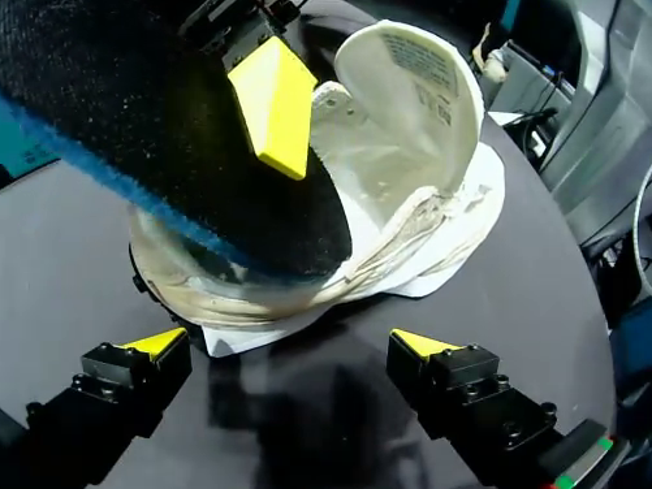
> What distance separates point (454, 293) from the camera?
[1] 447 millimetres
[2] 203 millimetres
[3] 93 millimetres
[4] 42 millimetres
2
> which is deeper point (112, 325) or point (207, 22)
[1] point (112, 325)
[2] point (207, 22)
1
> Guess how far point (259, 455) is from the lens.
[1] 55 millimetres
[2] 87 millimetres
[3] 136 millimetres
3
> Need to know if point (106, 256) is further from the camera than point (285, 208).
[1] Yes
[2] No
1
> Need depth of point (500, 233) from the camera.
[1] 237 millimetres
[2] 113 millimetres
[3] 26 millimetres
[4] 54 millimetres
1
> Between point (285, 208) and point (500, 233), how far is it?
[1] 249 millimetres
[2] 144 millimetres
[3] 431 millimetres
1
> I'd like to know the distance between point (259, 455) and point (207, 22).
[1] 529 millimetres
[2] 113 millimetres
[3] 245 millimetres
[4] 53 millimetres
3
